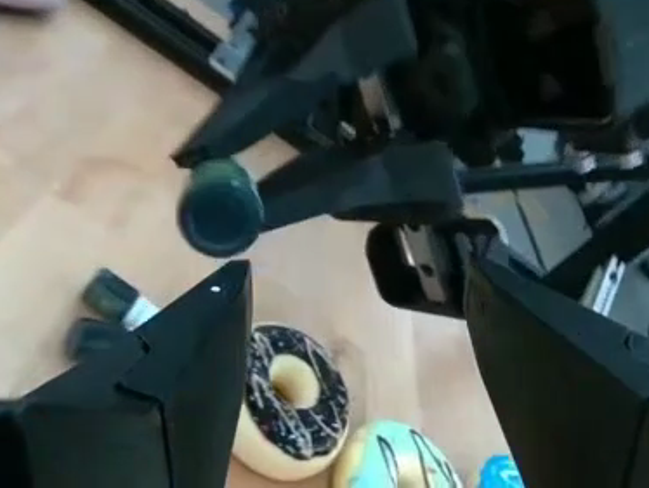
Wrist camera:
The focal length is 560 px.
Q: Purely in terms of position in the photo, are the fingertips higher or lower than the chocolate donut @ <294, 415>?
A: Higher.
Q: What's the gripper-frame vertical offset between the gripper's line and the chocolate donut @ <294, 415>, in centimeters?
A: 15.0 centimetres down.
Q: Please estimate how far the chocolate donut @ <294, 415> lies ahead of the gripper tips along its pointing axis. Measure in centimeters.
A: Approximately 12.7 centimetres.
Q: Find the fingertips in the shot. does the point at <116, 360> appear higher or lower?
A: Lower.
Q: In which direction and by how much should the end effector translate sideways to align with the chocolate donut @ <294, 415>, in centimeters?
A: 1.6 centimetres left.
